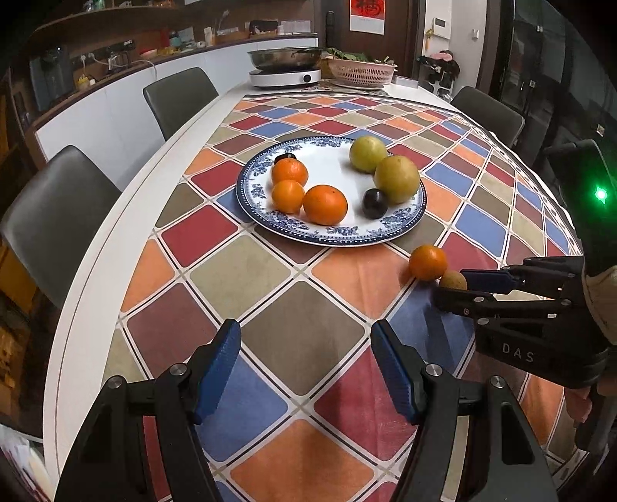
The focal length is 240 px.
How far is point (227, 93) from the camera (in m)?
0.661
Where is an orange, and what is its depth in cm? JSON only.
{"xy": [324, 202], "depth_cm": 20.3}
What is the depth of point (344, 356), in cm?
15.5
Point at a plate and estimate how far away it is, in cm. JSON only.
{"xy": [324, 155], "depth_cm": 30.5}
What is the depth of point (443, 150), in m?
0.351
